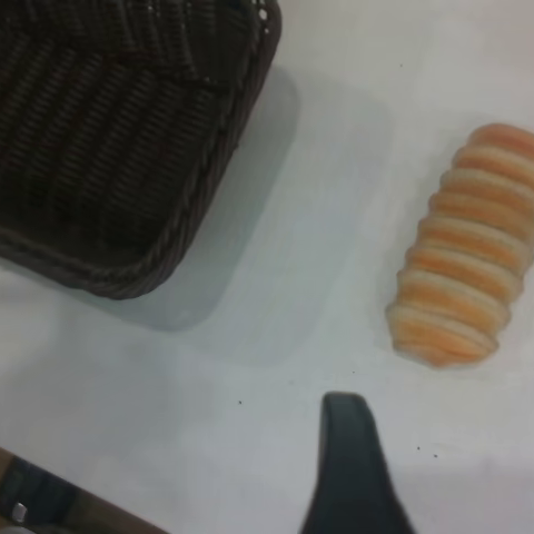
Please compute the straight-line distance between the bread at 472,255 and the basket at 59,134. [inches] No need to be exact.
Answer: 11
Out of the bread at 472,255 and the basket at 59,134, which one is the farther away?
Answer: basket
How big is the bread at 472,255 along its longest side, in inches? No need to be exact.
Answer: 6
